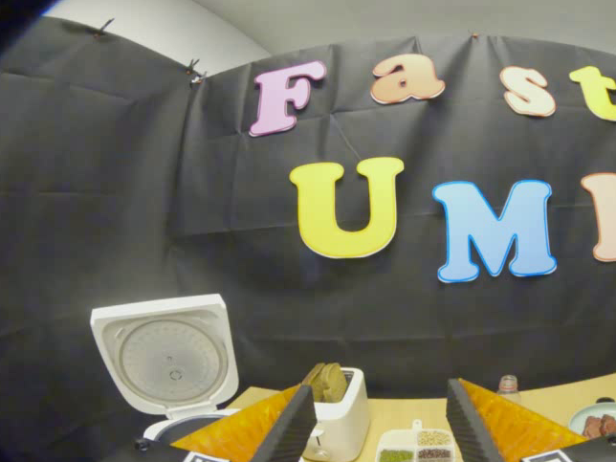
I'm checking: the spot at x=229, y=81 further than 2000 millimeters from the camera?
no
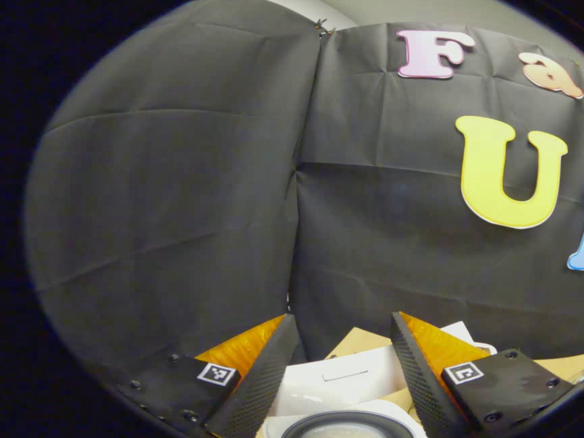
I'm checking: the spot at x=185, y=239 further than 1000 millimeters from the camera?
no
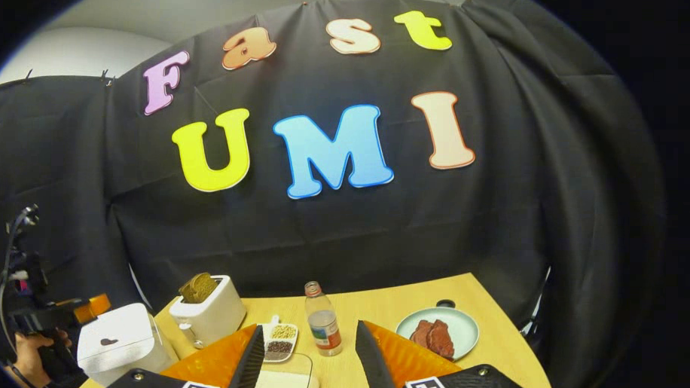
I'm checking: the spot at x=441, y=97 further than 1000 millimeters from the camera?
no
